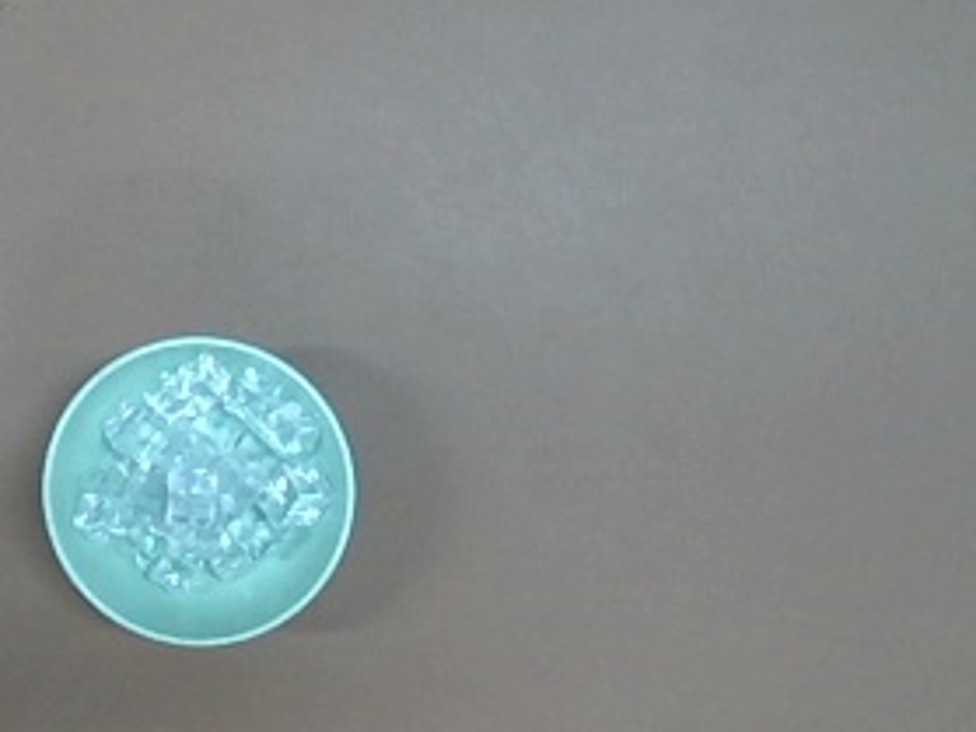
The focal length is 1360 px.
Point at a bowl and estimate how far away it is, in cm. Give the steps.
Location: (215, 614)
Endpoints: (43, 492), (355, 492)
Apparent size = 355 - 43 = 312 px
Real size ≈ 13.6 cm
Depth = focal length · real size / apparent size = 1360 · 13.6 / 312 = 59.3 cm
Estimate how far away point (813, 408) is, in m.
0.639
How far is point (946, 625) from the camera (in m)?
0.651
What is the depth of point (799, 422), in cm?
64.0
